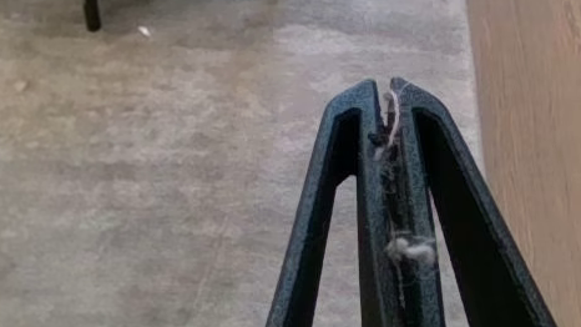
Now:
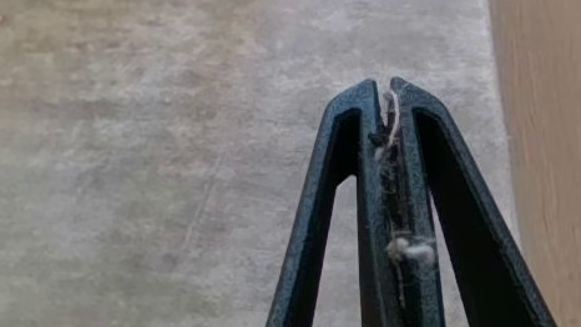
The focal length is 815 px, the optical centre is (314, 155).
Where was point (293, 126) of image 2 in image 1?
[294, 186]
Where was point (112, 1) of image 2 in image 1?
[127, 66]
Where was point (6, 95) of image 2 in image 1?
[33, 158]
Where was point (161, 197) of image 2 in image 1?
[175, 255]
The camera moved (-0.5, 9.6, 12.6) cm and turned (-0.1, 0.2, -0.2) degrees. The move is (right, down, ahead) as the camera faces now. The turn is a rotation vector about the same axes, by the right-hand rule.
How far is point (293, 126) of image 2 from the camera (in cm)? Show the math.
In image 1: (294, 186)
Lens distortion: small
Corrected for the turn = (294, 186) rotated by (0.1, -0.2, 0.2) degrees = (291, 185)
Shift in y = 185 - 126 = 59 px
Pixels from centre = 185 - 155 = 30 px
Depth = (focal length · move down - pixels from centre · move ahead) / shift = (815 · 9.6 - 30 · 12.6) / 59 = (7824 - 378) / 59 = 7446 / 59 = 126.2 cm
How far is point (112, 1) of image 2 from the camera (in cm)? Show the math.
In image 1: (127, 66)
Lens distortion: small
Corrected for the turn = (127, 66) rotated by (0.1, -0.2, 0.2) degrees = (124, 64)
Shift in y = 64 - 1 = 63 px
Pixels from centre = 64 - 155 = -91 px
Depth = (focal length · move down - pixels from centre · move ahead) / shift = (815 · 9.6 - (-91) · 12.6) / 63 = (7824 - (-1146.6)) / 63 = 8970.6 / 63 = 142.4 cm
